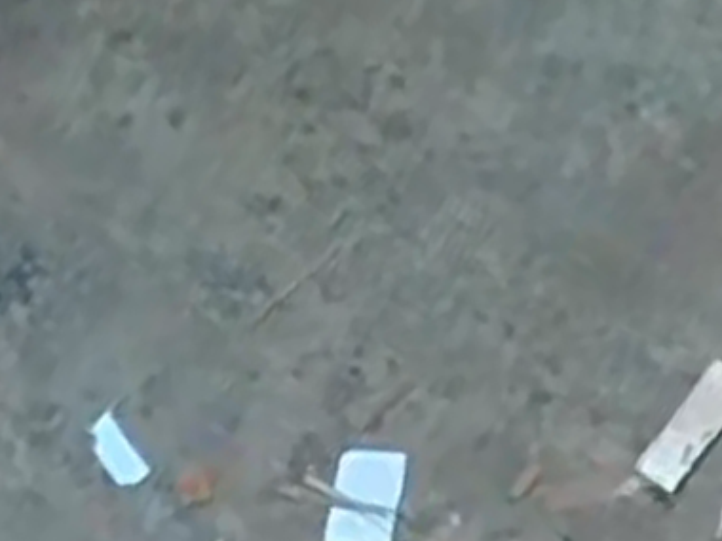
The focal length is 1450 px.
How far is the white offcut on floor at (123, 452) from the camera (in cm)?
128.4
